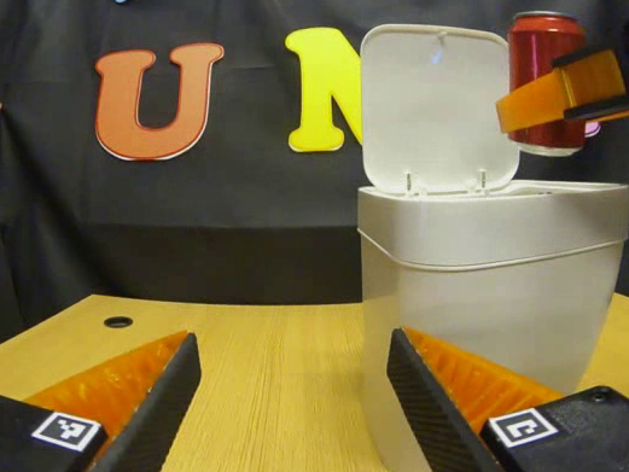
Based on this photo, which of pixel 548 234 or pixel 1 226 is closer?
pixel 548 234

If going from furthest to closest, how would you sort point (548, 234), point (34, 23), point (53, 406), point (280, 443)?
point (34, 23) > point (280, 443) > point (548, 234) > point (53, 406)

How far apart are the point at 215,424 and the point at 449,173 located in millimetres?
369

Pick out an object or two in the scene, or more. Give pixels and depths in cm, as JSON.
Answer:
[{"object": "raised lid", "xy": [436, 104], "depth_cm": 34.3}, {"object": "wooden desktop", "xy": [267, 436], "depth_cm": 32.6}, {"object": "garbage bin", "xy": [490, 279], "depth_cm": 19.3}]

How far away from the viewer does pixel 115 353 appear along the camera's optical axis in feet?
1.503

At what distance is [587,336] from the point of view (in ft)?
0.715

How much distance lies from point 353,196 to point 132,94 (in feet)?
1.659

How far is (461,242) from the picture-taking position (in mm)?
187

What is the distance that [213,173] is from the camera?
0.692 meters

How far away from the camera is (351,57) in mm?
673

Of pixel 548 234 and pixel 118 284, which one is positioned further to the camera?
pixel 118 284

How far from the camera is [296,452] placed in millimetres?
303

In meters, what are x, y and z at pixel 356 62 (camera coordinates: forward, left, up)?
(0.674, -0.086, 0.379)

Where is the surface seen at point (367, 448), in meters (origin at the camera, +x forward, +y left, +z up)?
(0.306, -0.050, -0.227)

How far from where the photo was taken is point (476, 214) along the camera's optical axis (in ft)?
0.601

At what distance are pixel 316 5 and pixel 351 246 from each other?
0.560 meters

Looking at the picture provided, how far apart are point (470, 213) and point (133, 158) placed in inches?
26.86

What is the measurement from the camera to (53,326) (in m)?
0.504
